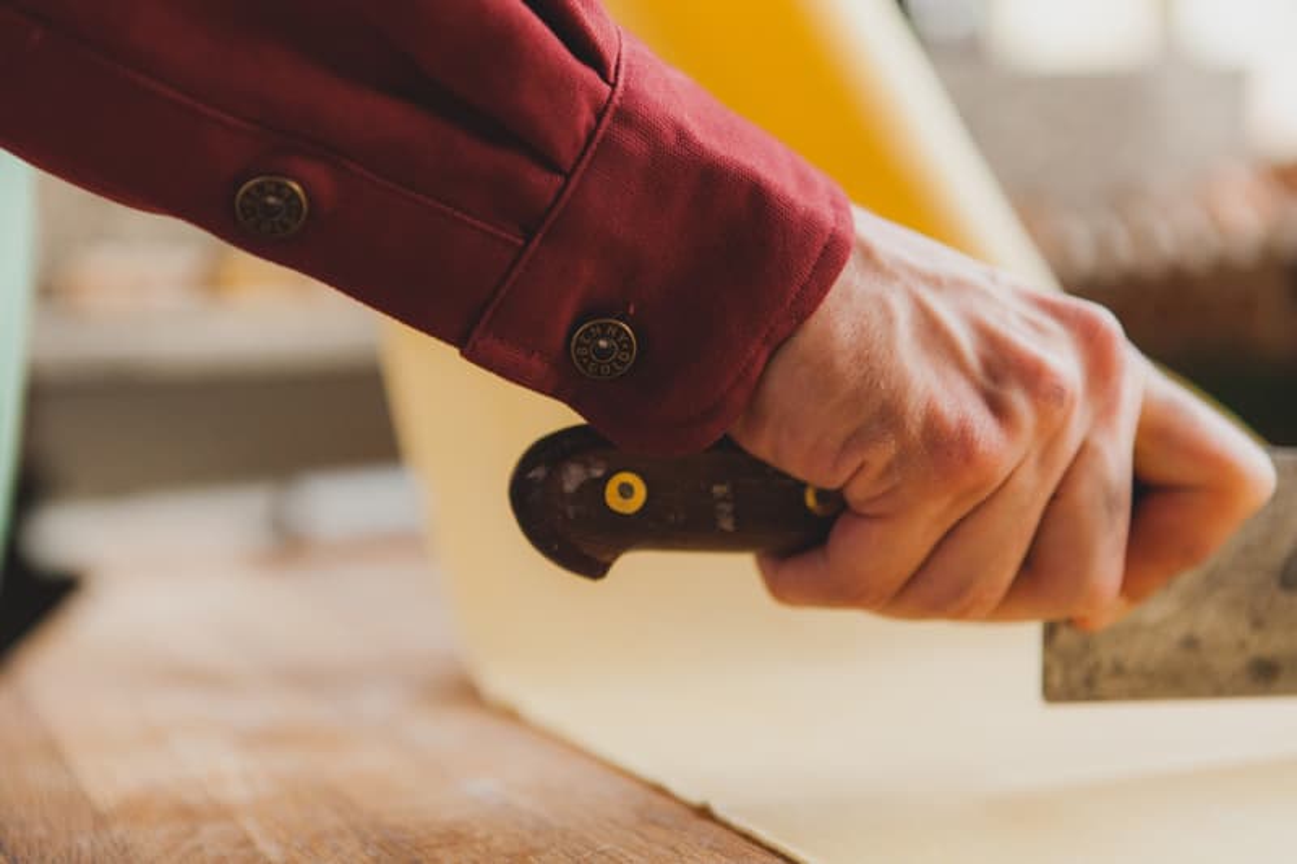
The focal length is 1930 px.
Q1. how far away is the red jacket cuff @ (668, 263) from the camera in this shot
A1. Around 45.0 centimeters.

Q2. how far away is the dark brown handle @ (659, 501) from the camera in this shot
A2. Around 50.6 centimeters.

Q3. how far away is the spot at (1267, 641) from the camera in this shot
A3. Around 59.2 centimeters.

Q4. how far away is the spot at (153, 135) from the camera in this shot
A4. Around 42.3 centimeters.

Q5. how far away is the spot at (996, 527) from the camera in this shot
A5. Around 49.7 centimeters.

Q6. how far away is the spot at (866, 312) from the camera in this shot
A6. Around 47.0 centimeters.

